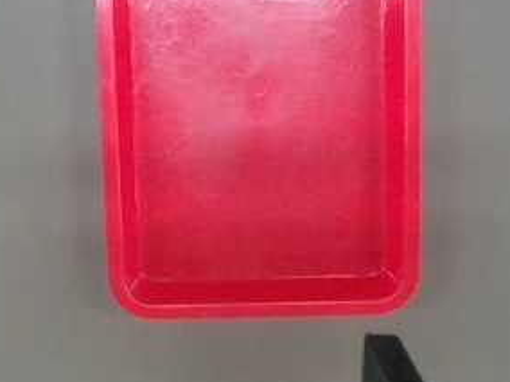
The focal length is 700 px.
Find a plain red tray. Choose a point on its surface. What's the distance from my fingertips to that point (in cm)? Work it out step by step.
Where the fingertips would meet: at (165, 348), depth ≈ 16.4 cm
Plain red tray: at (261, 113), depth ≈ 60.0 cm
Ahead = object depth - fingertip depth = 60.0 - 16.4 = 43.6 cm
Right of the fingertips ≈ 5.4 cm
Down from the fingertips ≈ -4.4 cm
Distance = √(ahead² + right² + down²) = √(43.6² + 5.4² + (-4.4)²) = 44.2 cm
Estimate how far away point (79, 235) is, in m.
0.616
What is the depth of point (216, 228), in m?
0.611
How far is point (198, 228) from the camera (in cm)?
61.1
